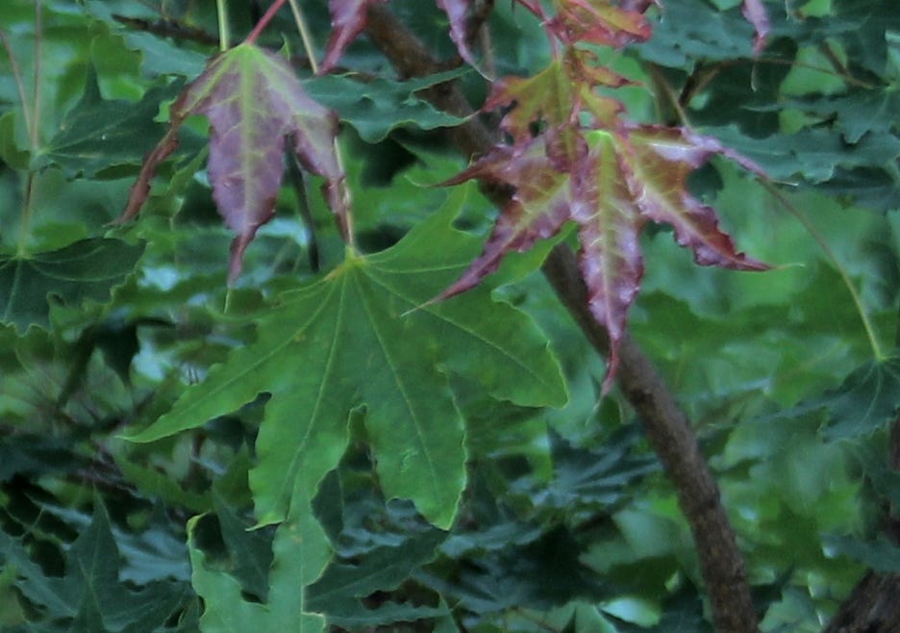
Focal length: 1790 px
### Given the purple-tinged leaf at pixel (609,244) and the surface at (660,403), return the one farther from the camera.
the surface at (660,403)

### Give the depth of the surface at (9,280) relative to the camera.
651 mm

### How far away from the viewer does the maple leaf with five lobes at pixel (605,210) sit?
491 mm

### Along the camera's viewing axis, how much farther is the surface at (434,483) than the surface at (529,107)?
87 mm

